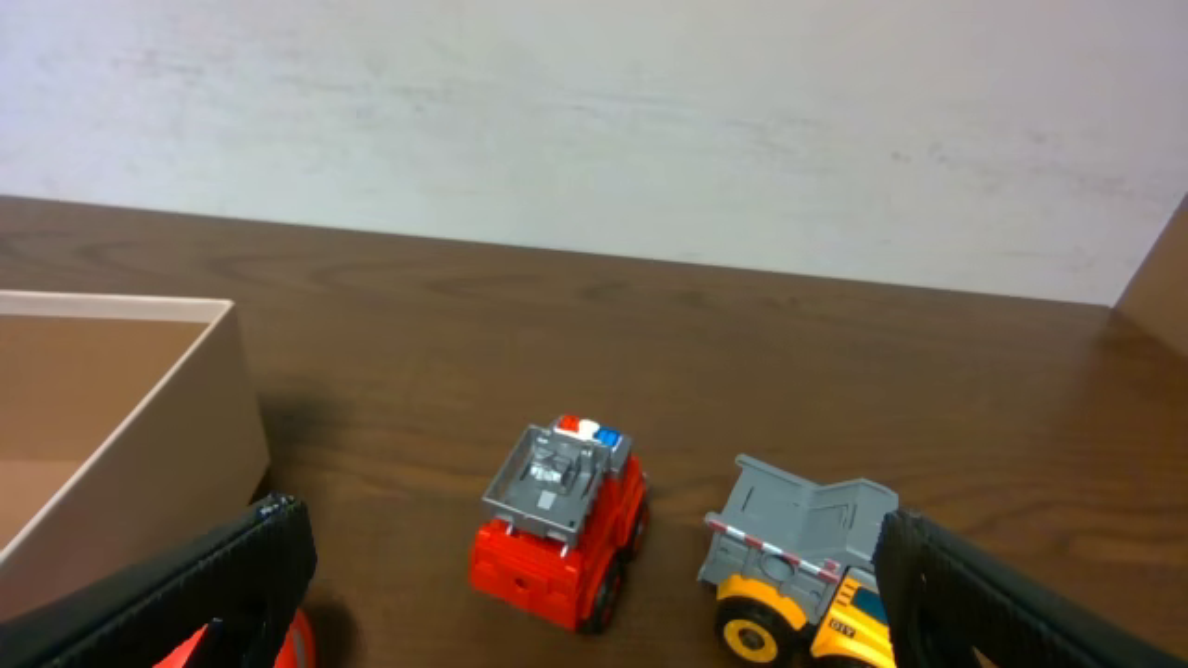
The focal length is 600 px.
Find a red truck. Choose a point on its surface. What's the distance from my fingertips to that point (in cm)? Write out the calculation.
Where the fingertips would meet: pixel (587, 552), depth: about 9.5 cm
Red truck: pixel (559, 540), depth: about 22.8 cm
Ahead = object depth - fingertip depth = 22.8 - 9.5 = 13.3 cm
Right of the fingertips: about -1.1 cm
Down from the fingertips: about 4.4 cm
Straight-line distance = sqrt(ahead^2 + right^2 + down^2) = sqrt(13.3^2 + (-1.1)^2 + 4.4^2) = 14.1 cm
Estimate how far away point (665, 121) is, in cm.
54.8
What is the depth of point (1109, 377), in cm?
50.4
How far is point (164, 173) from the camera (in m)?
0.586
